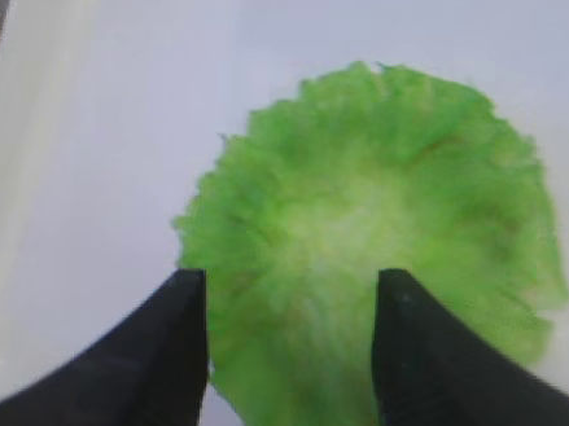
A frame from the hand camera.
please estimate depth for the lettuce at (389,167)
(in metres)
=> 0.182
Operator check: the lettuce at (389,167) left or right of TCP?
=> right
